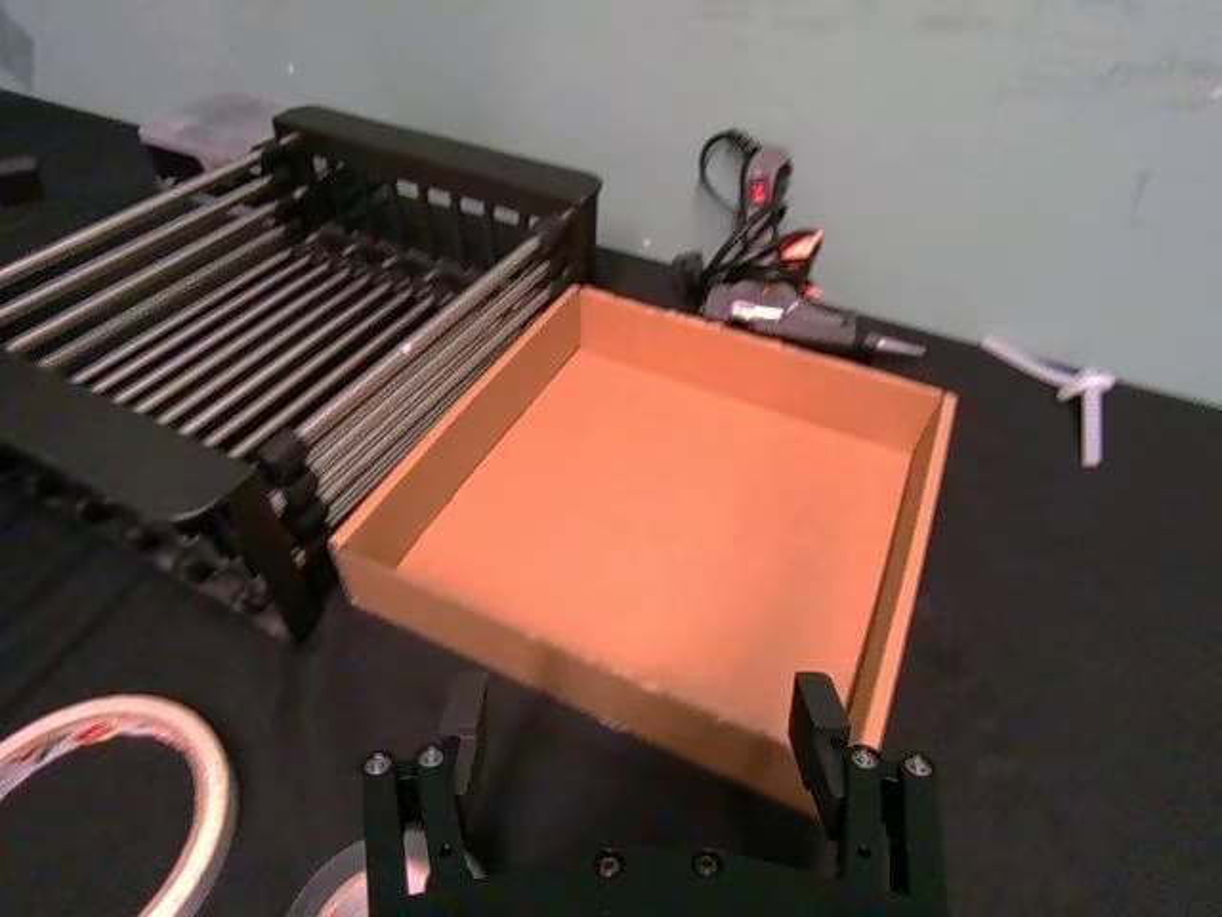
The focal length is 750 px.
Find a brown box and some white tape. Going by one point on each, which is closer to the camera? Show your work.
Brown box: at (669, 514), depth: about 34.3 cm
White tape: at (163, 721), depth: about 25.7 cm
Comparison: 25.7 < 34.3
Closer to the camera: white tape
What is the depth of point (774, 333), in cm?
42.5
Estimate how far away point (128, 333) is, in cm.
40.7
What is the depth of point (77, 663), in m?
0.283
